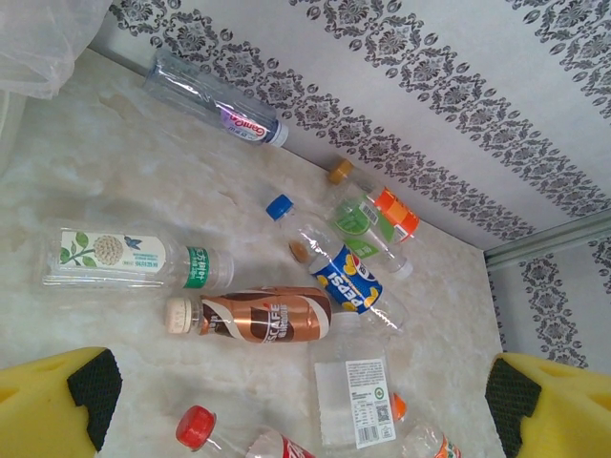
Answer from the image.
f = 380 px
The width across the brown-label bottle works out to 0.053 m.
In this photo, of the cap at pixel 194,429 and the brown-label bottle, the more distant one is the brown-label bottle.
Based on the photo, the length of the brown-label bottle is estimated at 0.131 m.
